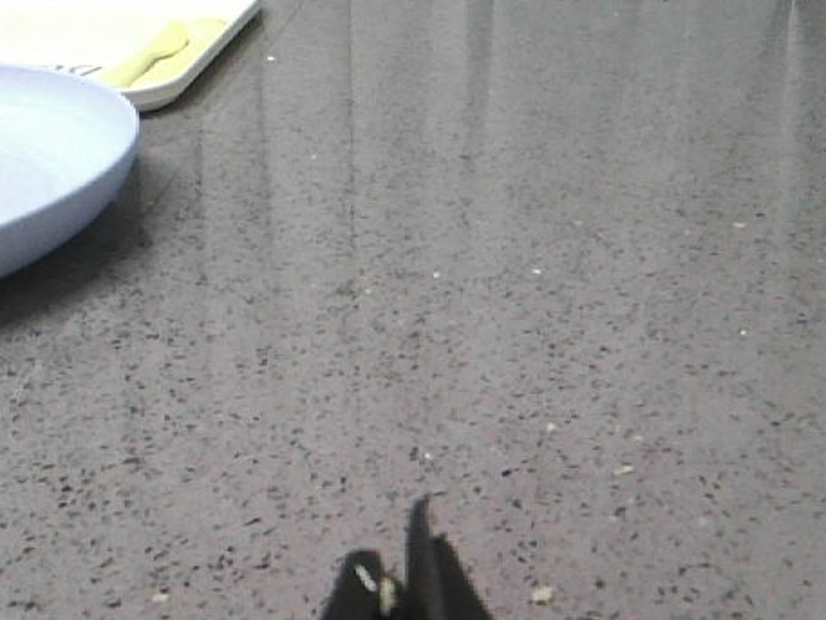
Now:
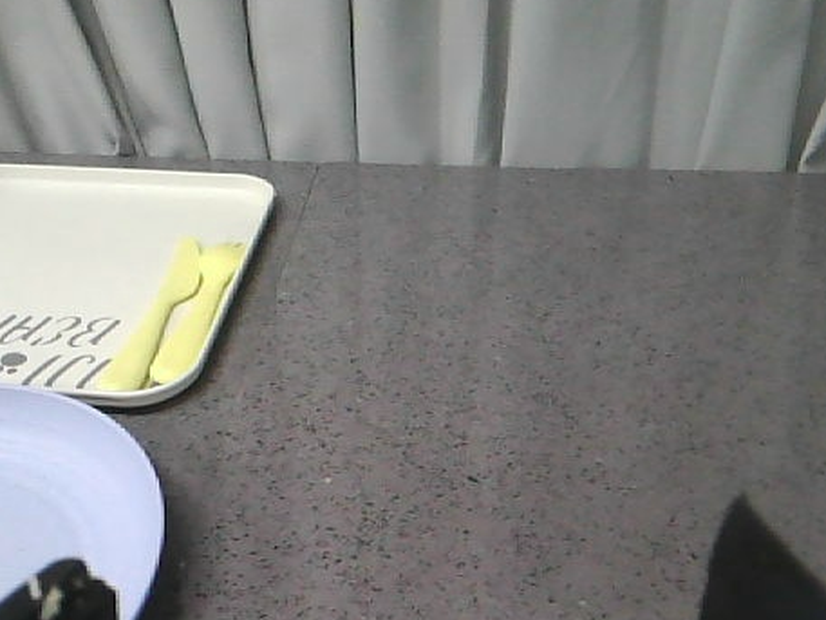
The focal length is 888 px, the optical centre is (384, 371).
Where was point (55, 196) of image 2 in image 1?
[41, 3]
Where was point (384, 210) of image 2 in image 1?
[375, 15]
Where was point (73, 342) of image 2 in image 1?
hidden
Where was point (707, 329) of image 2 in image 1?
[706, 77]
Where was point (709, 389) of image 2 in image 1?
[708, 108]
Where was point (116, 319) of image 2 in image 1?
[98, 66]
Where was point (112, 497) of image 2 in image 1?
[87, 142]
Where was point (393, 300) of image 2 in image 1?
[383, 63]
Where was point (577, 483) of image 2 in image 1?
[573, 158]
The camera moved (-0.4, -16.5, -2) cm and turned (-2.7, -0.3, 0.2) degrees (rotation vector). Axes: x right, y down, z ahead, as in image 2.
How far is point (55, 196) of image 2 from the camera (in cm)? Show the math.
Match in image 1: (41, 3)
Lens distortion: small
Without the rotation = (41, 3) rotated by (2.7, 0.3, -0.2) degrees = (38, -45)
Shift in y = -45 - 196 = -241 px
Pixels from centre = -45 - 371 = -416 px
Depth = (focal length · move down - pixels from centre · move ahead) / shift = (888 · (-16.5) - (-416) · (-2)) / (-241) = (-14652 - 832) / (-241) = -15484 / (-241) = 64.2 cm
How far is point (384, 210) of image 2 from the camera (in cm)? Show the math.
Match in image 1: (375, 15)
Lens distortion: small
Without the rotation = (375, 15) rotated by (2.7, 0.3, -0.2) degrees = (378, -35)
Shift in y = -35 - 210 = -245 px
Pixels from centre = -35 - 371 = -406 px
Depth = (focal length · move down - pixels from centre · move ahead) / shift = (888 · (-16.5) - (-406) · (-2)) / (-245) = (-14652 - 812) / (-245) = -15464 / (-245) = 63.1 cm
